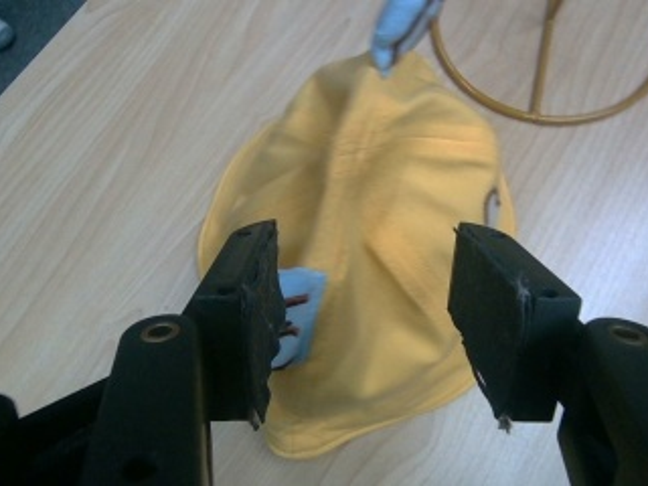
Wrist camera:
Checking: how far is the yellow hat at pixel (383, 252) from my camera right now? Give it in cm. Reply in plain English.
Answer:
About 17.4 cm from the camera.
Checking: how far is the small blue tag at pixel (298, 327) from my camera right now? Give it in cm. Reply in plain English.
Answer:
15.2 cm from the camera.
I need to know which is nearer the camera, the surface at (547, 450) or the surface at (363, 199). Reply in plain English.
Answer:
The surface at (363, 199) is closest.
